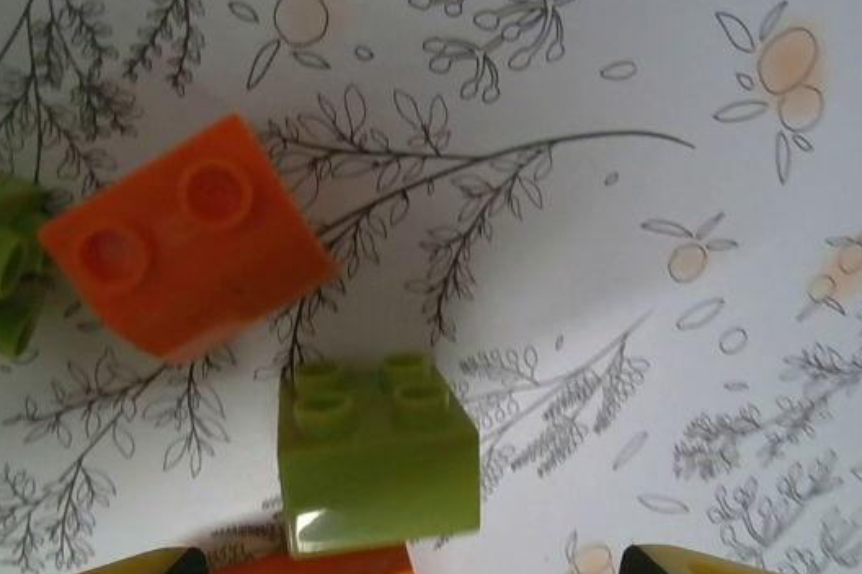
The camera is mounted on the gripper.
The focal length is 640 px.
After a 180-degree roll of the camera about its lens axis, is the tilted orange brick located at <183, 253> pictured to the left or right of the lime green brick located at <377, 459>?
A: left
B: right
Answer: B
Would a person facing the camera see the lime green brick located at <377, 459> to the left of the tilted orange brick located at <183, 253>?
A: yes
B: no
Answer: A
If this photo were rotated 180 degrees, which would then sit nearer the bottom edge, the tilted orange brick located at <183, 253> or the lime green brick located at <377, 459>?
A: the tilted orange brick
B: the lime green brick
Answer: A
